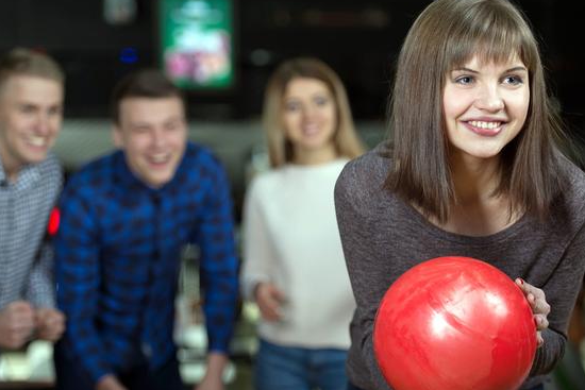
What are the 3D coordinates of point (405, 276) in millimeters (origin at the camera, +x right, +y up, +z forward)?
(174, -126, 1381)

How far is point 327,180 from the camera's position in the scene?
2.52 meters

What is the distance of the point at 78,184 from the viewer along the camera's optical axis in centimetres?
243

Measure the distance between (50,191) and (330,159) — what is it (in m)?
0.80

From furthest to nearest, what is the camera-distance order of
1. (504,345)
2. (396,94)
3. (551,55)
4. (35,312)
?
(551,55) → (35,312) → (396,94) → (504,345)

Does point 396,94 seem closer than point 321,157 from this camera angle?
Yes

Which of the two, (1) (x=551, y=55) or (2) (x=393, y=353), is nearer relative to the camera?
(2) (x=393, y=353)

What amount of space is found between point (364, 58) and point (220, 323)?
3726 mm

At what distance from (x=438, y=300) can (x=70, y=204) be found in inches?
53.6

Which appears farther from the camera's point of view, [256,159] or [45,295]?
[256,159]

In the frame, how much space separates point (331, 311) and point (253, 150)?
3386mm

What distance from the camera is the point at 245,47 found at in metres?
5.88

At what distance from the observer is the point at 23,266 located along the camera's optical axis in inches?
96.1

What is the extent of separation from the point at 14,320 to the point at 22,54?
762 mm

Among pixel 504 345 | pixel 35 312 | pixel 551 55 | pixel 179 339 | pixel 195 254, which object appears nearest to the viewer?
pixel 504 345

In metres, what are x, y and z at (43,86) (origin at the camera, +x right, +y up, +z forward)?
(-0.68, 0.29, 2.43)

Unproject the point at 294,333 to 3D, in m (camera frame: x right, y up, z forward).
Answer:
(0.00, -0.37, 2.43)

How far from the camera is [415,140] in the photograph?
4.97ft

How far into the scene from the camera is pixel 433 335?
130 centimetres

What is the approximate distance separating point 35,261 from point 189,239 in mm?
439

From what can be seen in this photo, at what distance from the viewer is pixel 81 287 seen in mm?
2402

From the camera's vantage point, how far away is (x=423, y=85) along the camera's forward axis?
149 centimetres

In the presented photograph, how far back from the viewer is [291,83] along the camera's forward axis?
2590 mm
